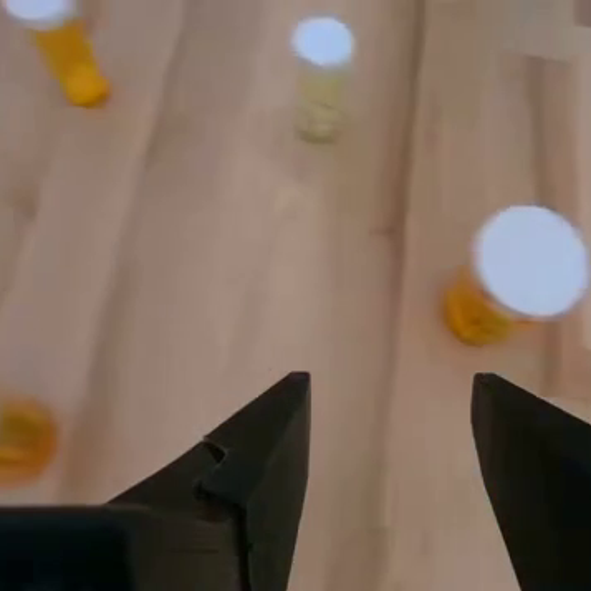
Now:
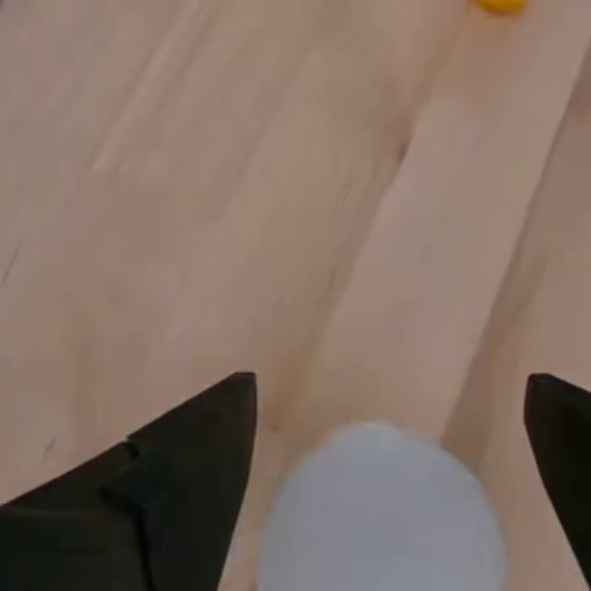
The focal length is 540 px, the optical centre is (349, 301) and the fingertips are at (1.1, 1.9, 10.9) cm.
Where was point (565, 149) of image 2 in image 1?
[146, 186]
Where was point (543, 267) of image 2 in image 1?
[138, 269]
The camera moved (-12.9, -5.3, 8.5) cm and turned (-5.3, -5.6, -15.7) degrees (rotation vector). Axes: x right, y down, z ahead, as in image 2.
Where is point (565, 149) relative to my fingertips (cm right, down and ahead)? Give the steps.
Match in image 1: (146, 186)
Lens distortion: small
Without the rotation = (146, 186) rotated by (5.3, 5.6, 15.7) degrees = (244, 93)
Disparity in x = 244 − 565 = -321 px
Pixels from centre = 244 − 349 = -105 px
Depth = (focal length × move right − pixels from centre × move ahead) / disparity = (540 × (-12.9) − (-105) × 8.5) / (-321) = (-6966 − (-892.5)) / (-321) = -6073.5 / (-321) = 18.9 cm
Right of the camera = (x − centre x) × depth / focal length = (565 − 349) × 18.9 / 540 = 7.6 cm
Down from the camera = (y − centre y) × depth / focal length = (149 − 301) × 18.9 / 540 = -5.3 cm
From the fingertips = (right, down, depth) − fingertips = (7.6, -5.3, 18.9) − (1.1, 1.9, 10.9) = (6.5, -7.2, 8.0) cm
Between the fingers? no
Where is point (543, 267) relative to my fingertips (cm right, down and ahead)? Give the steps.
Match in image 1: (138, 269)
Lens distortion: small
Without the rotation = (138, 269) rotated by (5.3, 5.6, 15.7) degrees = (216, 173)
Disparity in x = 216 − 543 = -327 px
Pixels from centre = 216 − 349 = -133 px
Depth = (focal length × move right − pixels from centre × move ahead) / disparity = (540 × (-12.9) − (-133) × 8.5) / (-327) = (-6966 − (-1130.5)) / (-327) = -5835.5 / (-327) = 17.8 cm
Right of the camera = (x − centre x) × depth / focal length = (543 − 349) × 17.8 / 540 = 6.4 cm
Down from the camera = (y − centre y) × depth / focal length = (267 − 301) × 17.8 / 540 = -1.1 cm
From the fingertips = (right, down, depth) − fingertips = (6.4, -1.1, 17.8) − (1.1, 1.9, 10.9) = (5.3, -3.0, 6.9) cm
Between the fingers? no
